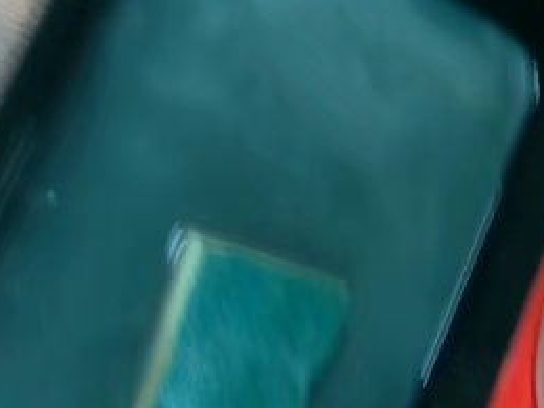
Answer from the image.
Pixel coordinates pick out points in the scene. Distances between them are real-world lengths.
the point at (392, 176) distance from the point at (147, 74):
9.7 cm
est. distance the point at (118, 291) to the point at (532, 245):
15.2 cm
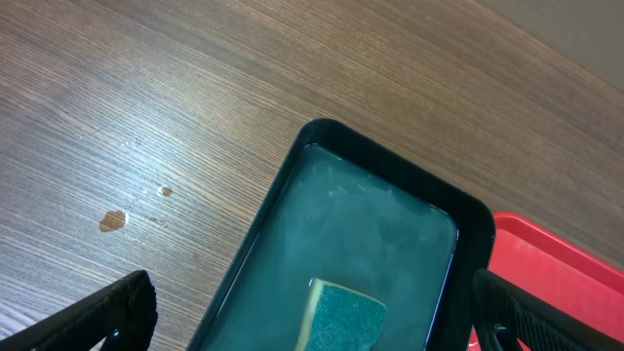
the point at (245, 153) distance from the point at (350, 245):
12.0 cm
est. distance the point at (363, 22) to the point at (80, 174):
30.3 cm
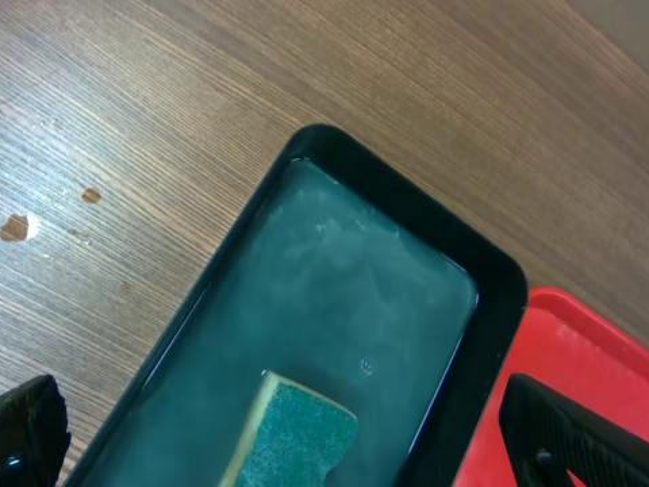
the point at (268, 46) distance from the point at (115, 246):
17.1 cm
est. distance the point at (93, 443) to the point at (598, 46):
50.7 cm
